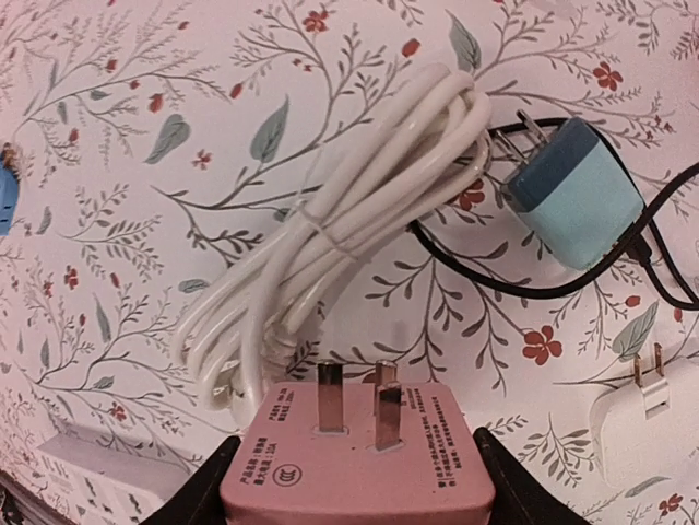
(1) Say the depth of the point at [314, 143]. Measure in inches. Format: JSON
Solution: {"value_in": 6.3}
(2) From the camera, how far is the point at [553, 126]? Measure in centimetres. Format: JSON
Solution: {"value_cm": 13.6}
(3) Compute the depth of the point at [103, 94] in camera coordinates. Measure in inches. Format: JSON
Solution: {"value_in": 7.1}
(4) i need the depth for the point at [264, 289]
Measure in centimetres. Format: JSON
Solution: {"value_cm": 12.9}
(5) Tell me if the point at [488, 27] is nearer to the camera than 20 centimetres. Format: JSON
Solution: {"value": true}
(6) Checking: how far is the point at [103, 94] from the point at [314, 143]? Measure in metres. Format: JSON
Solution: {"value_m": 0.150}
